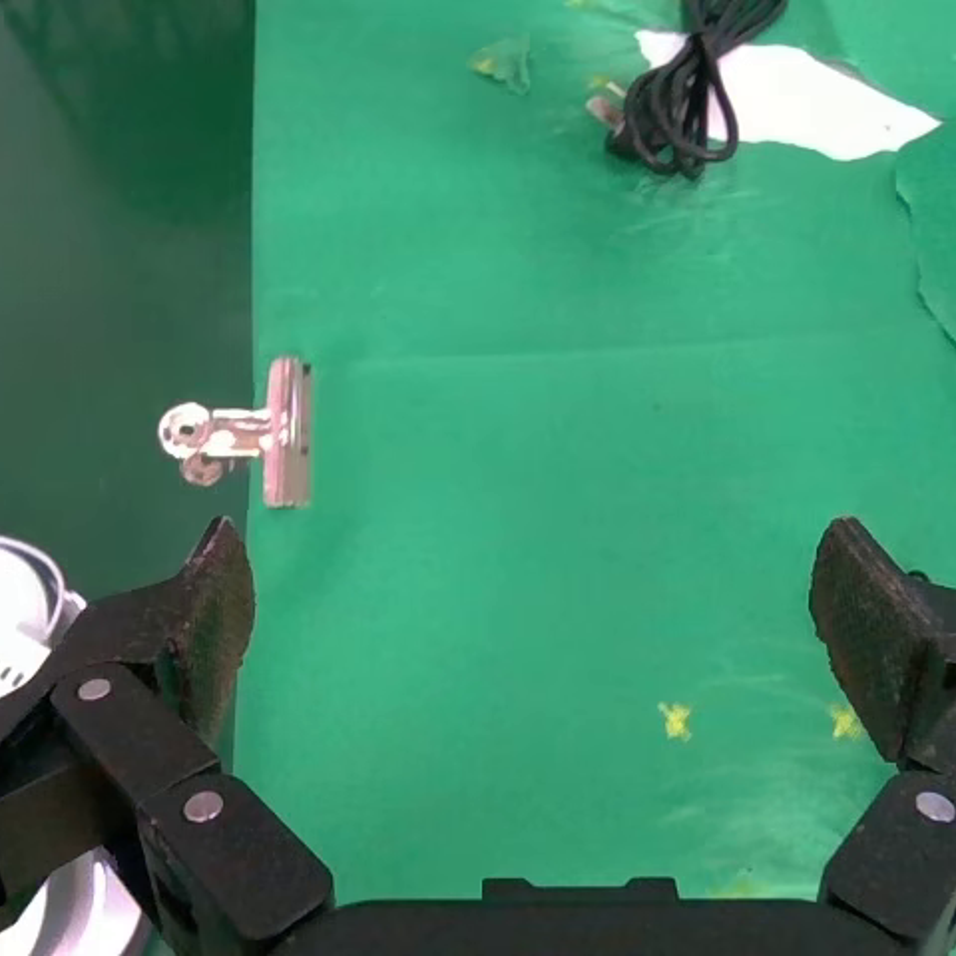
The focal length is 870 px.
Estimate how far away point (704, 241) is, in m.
0.437
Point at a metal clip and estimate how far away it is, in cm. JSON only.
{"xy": [210, 437], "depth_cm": 37.9}
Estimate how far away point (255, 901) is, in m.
0.071
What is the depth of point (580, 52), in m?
0.489
